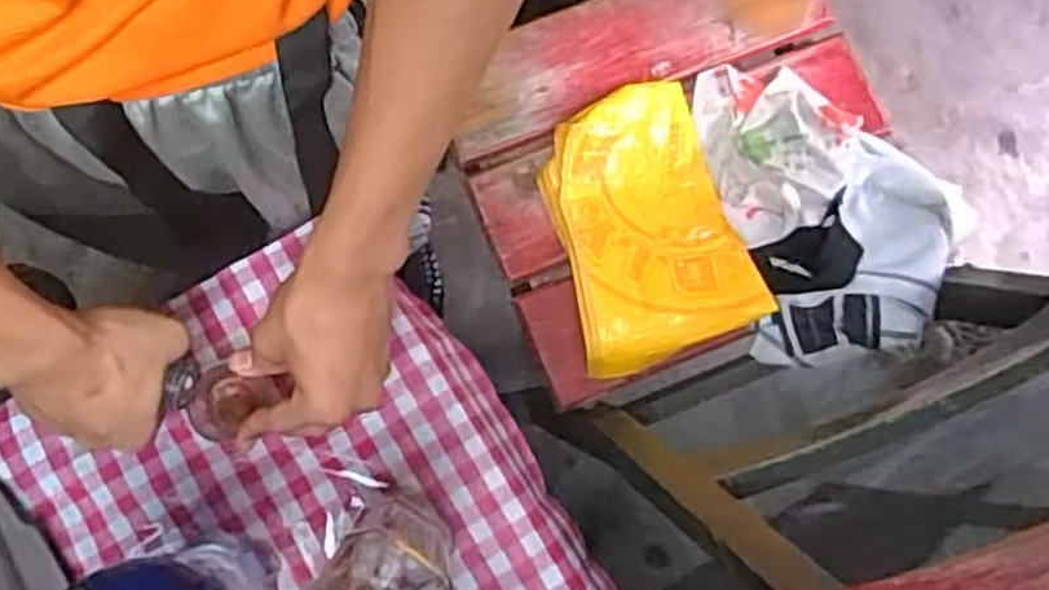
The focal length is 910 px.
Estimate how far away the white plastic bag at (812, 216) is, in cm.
83.8
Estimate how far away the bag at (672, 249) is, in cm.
83.0
